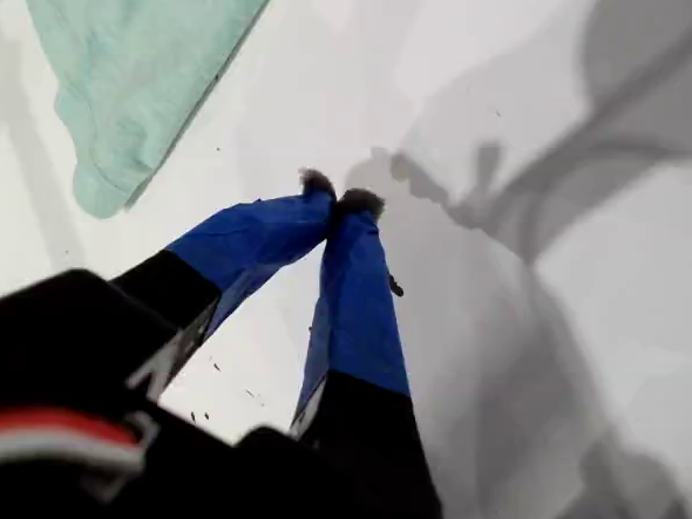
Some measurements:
How far back from the lens is the spot at column 92, row 170?
10.9 inches.
What's the depth of the spot at column 79, row 161 in this frame?
11.0 inches.
am i right that the spot at column 425, row 25 is further from camera than the spot at column 0, row 46
(Y/N)
N.
The spot at column 275, row 375 — depth?
9.1 inches.
Compute the norm of the vector from the spot at column 0, row 46 to the spot at column 543, row 416.
12.7 inches.
